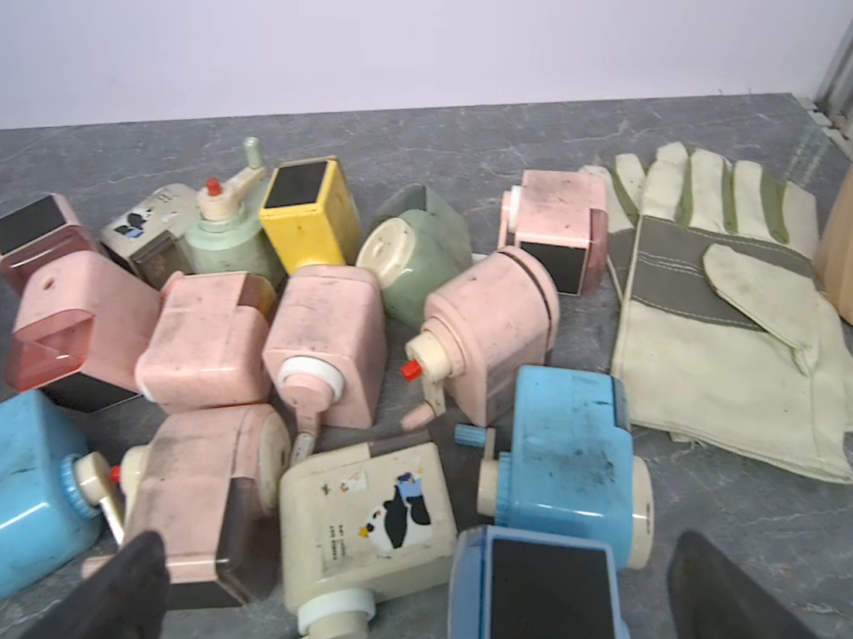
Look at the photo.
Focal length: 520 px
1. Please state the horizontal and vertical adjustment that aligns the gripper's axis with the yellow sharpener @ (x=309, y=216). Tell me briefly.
The gripper should go 68 mm left and 32 mm down.
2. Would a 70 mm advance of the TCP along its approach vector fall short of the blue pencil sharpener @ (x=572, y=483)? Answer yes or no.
yes
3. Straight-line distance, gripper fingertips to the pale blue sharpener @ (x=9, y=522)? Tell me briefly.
255 mm, roughly.
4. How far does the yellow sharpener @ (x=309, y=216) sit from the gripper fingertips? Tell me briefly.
263 mm away.
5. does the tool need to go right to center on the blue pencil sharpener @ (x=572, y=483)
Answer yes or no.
yes
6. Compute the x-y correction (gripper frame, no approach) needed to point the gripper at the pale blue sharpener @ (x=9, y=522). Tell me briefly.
You'd move 194 mm left and 124 mm down.
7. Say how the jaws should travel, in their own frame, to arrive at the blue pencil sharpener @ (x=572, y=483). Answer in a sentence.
Move the gripper 72 mm right, 97 mm down and 109 mm forward.
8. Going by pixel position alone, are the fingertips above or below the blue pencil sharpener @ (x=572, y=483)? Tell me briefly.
The fingertips appear below the blue pencil sharpener @ (x=572, y=483) in the camera image.
